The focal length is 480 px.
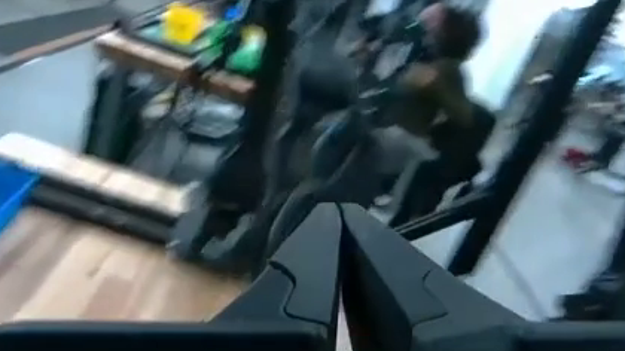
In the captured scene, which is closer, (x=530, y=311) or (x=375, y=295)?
(x=375, y=295)

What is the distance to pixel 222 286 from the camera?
67.8cm

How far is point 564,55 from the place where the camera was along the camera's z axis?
1.981 ft

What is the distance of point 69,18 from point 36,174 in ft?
13.972

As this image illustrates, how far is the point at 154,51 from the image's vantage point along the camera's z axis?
1.626 metres

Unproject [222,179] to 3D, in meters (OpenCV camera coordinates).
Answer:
(-0.126, 0.004, 0.673)

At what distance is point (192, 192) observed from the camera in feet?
2.701

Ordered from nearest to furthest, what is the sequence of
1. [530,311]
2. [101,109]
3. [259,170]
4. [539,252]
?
[259,170] < [101,109] < [530,311] < [539,252]

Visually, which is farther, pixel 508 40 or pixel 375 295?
pixel 508 40

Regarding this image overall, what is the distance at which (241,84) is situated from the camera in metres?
1.661

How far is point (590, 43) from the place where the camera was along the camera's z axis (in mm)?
587

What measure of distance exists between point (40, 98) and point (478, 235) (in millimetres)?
2882

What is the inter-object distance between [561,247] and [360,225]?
12.854 feet

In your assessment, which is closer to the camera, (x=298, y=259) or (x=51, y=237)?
(x=298, y=259)

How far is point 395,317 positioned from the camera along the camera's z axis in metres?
0.068

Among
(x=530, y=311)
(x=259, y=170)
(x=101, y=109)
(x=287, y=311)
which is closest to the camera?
(x=287, y=311)

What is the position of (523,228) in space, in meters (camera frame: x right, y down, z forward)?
(1.547, 0.384, 3.598)

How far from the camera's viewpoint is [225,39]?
1.782 metres

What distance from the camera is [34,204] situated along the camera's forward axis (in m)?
0.679

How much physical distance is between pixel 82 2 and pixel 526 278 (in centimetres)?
468.7

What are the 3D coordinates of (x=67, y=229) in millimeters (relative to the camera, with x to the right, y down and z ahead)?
(-339, 75, 664)

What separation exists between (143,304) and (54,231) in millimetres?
174

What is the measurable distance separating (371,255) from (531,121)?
0.627m
